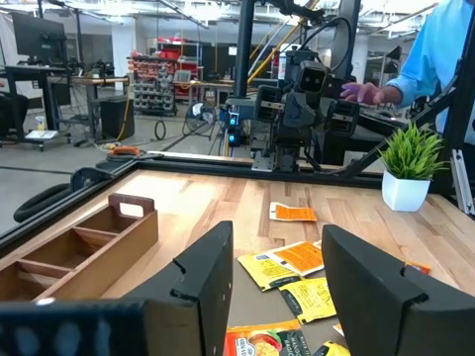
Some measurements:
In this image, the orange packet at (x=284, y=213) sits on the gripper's right.
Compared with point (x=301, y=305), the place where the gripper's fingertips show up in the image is higher.
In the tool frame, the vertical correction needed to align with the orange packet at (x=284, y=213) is 18.4 centimetres down.
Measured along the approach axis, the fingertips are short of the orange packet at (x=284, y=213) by 40.2 centimetres.
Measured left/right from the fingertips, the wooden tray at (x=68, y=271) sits 18.7 centimetres to the left.
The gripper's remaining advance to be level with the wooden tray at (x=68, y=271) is 15.8 centimetres.
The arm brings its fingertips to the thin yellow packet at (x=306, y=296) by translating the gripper 4.5 centimetres to the right, 17.5 centimetres down and 18.1 centimetres forward.
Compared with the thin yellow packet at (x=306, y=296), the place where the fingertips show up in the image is higher.
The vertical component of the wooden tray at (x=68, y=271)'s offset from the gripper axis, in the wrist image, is 12.9 centimetres down.
